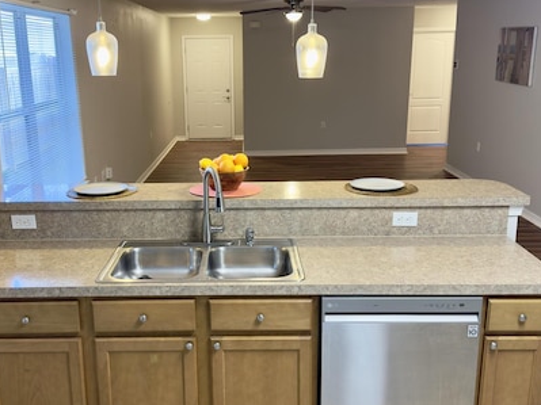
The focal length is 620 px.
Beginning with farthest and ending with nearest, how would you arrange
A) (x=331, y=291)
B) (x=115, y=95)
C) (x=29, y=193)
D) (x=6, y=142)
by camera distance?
1. (x=115, y=95)
2. (x=6, y=142)
3. (x=29, y=193)
4. (x=331, y=291)

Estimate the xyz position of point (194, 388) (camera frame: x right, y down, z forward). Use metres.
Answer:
(-0.29, 0.70, 2.30)

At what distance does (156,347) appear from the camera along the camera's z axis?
7.40ft

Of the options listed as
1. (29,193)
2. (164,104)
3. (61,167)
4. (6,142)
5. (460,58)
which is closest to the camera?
(29,193)

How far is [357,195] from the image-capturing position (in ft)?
9.02

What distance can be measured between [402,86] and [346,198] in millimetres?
7268

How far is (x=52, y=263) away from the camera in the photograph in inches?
94.8

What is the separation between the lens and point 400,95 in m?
9.59

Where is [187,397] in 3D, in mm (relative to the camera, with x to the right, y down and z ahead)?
(-313, 736, 2309)

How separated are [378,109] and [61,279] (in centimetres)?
796

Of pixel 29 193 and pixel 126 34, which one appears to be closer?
pixel 29 193

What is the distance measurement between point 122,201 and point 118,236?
0.16m

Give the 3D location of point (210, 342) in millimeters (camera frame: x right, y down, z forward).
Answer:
(-221, 515, 2266)

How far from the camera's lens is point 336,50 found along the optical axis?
9.36 metres

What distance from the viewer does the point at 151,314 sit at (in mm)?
2223

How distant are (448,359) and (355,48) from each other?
25.2 ft

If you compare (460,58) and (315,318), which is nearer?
(315,318)

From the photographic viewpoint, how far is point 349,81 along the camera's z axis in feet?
31.1

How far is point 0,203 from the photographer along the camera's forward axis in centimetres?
262

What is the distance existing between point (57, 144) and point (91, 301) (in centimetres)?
258

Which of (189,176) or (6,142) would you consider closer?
(6,142)

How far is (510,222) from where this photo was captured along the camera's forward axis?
109 inches

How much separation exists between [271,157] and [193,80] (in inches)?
106
